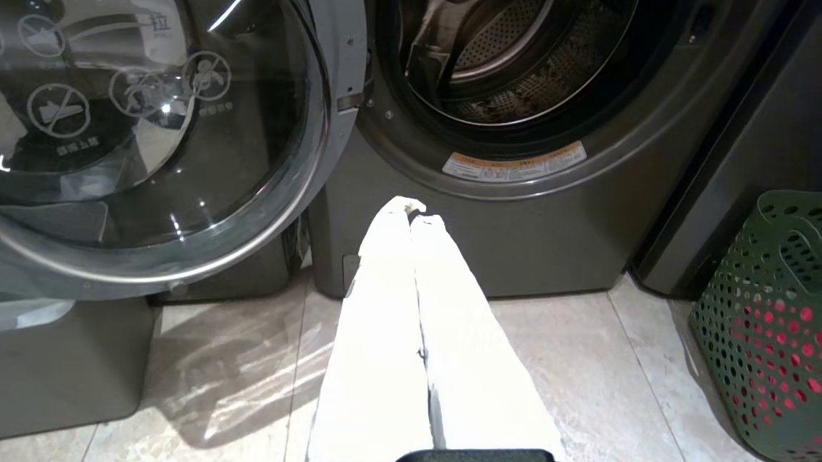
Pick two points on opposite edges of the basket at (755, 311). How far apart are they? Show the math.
Actual size ≈ 41.3 cm
Edge pixels: (755, 208), (755, 452)
Size in the image = 452 - 208 = 244 px
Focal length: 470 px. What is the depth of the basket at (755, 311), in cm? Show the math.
Distance = focal length * actual size / size in the image = 470 * 41.3 / 244 = 79.6 cm
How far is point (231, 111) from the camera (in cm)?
70.3
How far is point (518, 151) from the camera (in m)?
0.802
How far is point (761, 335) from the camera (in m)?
0.755
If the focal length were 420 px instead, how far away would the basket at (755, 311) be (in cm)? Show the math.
Distance = focal length * actual size / size in the image = 420 * 41.3 / 244 = 71.1 cm
